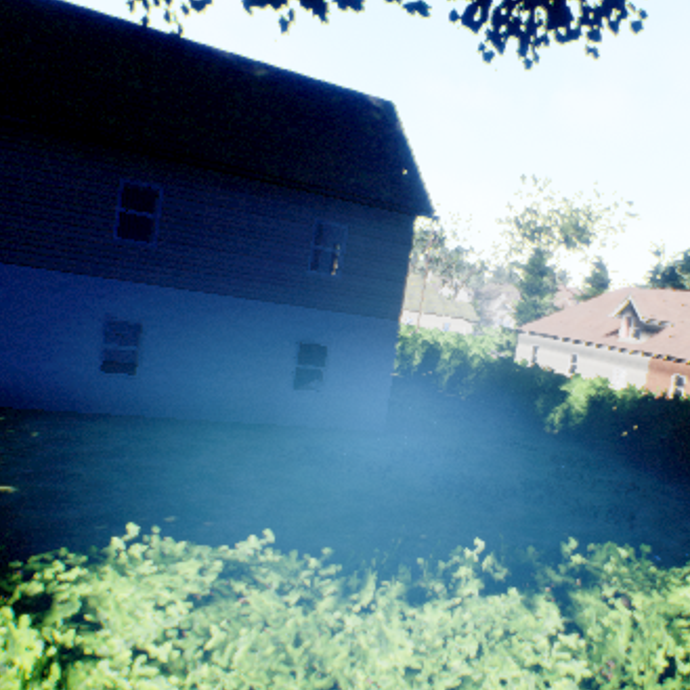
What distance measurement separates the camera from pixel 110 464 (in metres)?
14.3

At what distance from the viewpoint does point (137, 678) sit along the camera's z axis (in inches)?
144

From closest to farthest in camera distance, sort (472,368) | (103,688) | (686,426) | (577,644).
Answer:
(103,688) < (577,644) < (686,426) < (472,368)

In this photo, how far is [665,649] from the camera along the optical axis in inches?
175

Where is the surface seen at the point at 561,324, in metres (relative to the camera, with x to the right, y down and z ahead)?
(16.23, -1.55, 48.27)

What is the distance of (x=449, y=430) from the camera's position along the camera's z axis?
74.6 feet

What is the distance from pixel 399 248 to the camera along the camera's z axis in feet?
67.7

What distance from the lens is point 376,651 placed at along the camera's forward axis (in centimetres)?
389

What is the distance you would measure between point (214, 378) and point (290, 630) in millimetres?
16071

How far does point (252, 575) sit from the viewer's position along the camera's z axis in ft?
15.3

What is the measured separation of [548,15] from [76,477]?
441 inches

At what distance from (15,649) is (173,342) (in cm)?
1593

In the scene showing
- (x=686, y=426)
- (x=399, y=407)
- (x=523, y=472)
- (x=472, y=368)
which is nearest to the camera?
(x=523, y=472)

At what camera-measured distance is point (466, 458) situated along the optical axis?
1878 centimetres

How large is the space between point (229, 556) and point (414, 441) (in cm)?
1606

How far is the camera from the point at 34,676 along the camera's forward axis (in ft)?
11.1

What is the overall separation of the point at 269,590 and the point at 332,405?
1589 centimetres

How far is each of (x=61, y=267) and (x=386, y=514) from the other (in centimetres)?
1066

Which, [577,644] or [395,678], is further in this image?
[577,644]

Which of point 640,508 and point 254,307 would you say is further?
point 254,307

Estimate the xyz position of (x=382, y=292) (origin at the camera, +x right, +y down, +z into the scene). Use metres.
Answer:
(1.26, -1.58, 20.65)

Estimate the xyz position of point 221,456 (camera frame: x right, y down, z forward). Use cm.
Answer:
(-269, 255, 1592)
